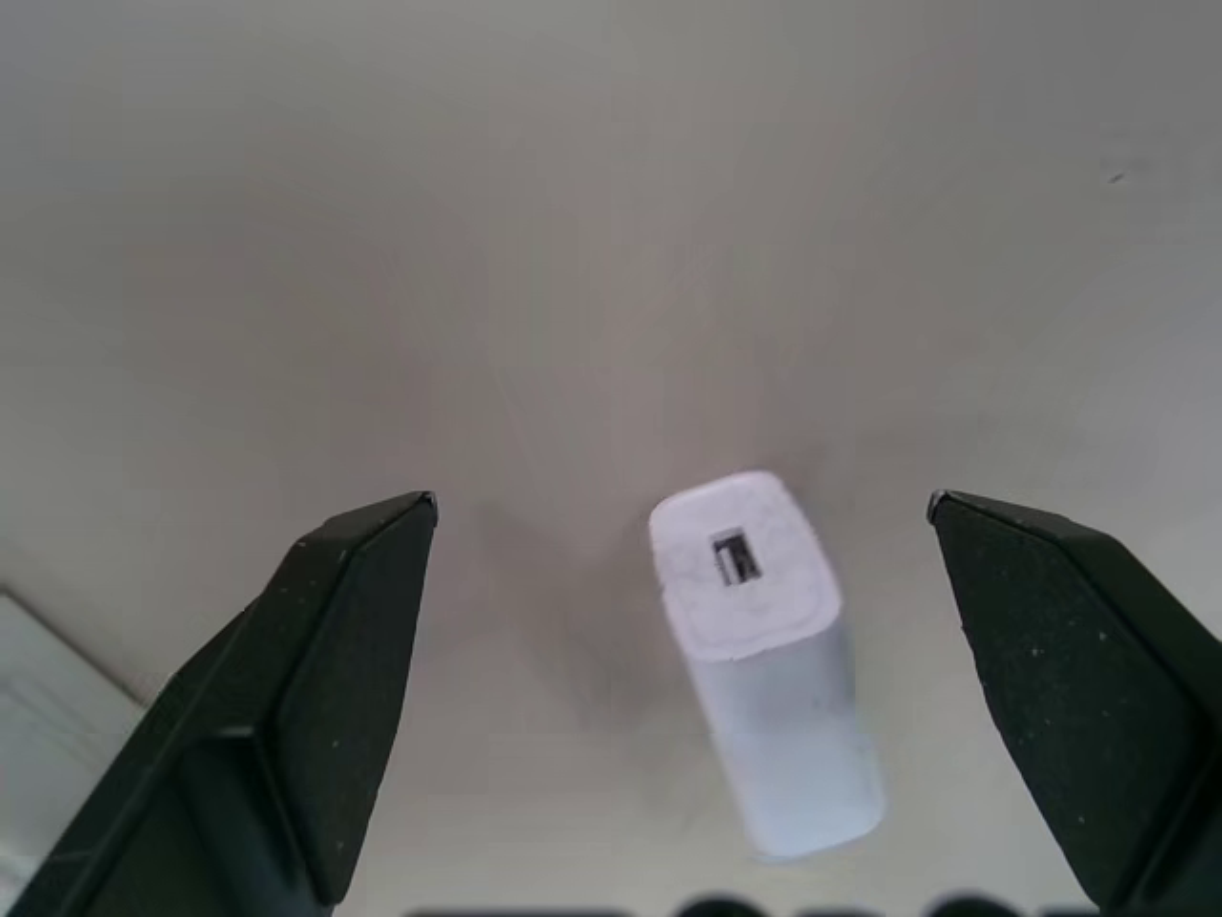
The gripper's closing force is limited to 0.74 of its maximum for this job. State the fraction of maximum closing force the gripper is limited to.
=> The gripper is limited to 0.74 of its maximum closing force.
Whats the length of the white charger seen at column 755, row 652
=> 58 millimetres
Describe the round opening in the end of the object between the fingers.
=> The opening is rectangular, not round.
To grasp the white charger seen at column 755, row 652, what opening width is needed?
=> 21 millimetres
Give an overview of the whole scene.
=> Two dark gripper fingers reach in from the lower left and right over a plain greyish surface. Between them is a white, blocky object with a small port in its end, resembling a USB charger. Part of a pale, flat item shows at the lower left edge.
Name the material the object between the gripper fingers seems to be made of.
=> Smooth, hard plastic
